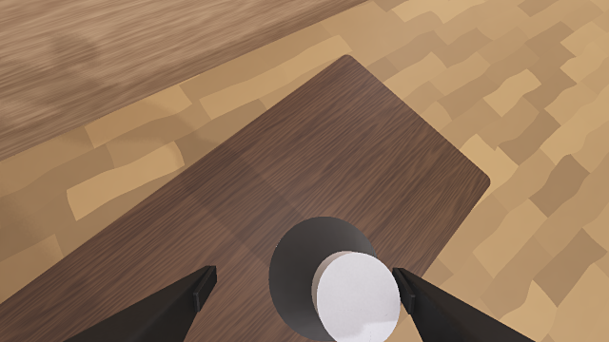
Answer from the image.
Prompt: Work out how far the bottle located at (339, 286) is from the camera's viewpoint.
Response: About 7.7 cm.

Prompt: Work out how far the point at (589, 260) is from the camera's viewpoint.
Response: About 29.7 cm.

Prompt: From the camera, how far is the point at (72, 223)?
Response: About 24.7 cm.

Prompt: Is the point at (0, 12) farther from the camera than the point at (138, 192)? Return a boolean.
Response: True

Prompt: Looking at this photo, what's the depth of the point at (604, 277)?
Response: About 29.2 cm.

Prompt: Please tell me the depth of the point at (385, 96) as seen from the camera.
Response: About 34.3 cm.

